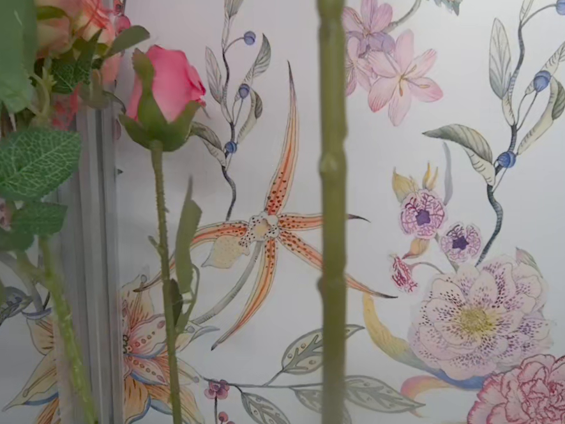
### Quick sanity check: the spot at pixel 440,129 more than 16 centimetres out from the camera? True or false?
true

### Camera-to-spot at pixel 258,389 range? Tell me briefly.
Its depth is about 42.8 centimetres.

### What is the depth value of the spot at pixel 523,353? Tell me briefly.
34.8 centimetres, roughly.

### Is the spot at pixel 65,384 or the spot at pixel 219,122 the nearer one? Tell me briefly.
That would be the spot at pixel 219,122.

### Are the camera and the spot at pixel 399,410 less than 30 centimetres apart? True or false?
false

